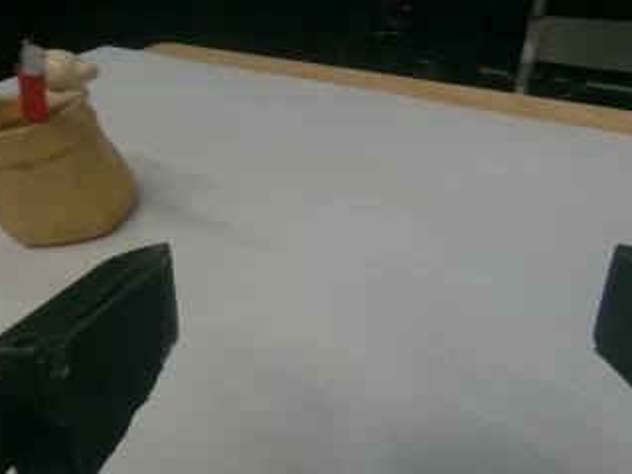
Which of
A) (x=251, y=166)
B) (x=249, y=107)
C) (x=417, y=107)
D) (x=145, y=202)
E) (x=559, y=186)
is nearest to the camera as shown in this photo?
(x=559, y=186)

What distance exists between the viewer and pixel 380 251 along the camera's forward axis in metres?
0.248

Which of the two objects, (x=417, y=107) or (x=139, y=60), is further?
(x=139, y=60)

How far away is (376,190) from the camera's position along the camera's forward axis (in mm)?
296

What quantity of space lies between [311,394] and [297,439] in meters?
0.020

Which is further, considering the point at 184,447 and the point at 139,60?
the point at 139,60

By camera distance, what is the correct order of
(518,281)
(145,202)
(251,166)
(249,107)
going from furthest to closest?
1. (249,107)
2. (251,166)
3. (145,202)
4. (518,281)

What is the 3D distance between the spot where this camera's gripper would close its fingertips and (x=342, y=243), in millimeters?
146

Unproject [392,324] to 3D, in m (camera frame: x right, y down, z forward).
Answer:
(0.037, 0.043, 0.208)

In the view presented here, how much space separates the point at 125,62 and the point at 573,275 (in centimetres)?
58.0

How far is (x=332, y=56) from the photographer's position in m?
1.567

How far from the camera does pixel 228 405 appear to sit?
7.26 inches

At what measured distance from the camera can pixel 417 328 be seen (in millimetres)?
205

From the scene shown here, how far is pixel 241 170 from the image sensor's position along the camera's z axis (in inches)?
13.08

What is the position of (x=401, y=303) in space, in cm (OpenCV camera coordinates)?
(4.4, 3.4, 21.8)

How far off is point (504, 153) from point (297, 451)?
260mm

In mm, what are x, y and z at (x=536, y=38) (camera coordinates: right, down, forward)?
(782, -705, 1470)

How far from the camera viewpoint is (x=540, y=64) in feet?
5.463

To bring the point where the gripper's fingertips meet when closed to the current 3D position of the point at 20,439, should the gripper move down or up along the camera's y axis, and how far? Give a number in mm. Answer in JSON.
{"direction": "down", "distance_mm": 21}

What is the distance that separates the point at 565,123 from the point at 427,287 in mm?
252

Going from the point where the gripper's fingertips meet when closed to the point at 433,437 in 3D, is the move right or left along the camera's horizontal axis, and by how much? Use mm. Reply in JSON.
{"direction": "right", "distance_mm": 31}

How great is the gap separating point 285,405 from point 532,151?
0.263 metres

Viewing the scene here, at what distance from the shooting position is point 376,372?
0.189 m

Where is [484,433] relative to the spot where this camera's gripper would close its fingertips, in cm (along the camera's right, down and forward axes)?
(5.1, 7.1, 5.2)

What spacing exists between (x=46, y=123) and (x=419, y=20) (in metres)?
1.978

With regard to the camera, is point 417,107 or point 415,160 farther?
point 417,107

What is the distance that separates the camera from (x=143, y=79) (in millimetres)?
513
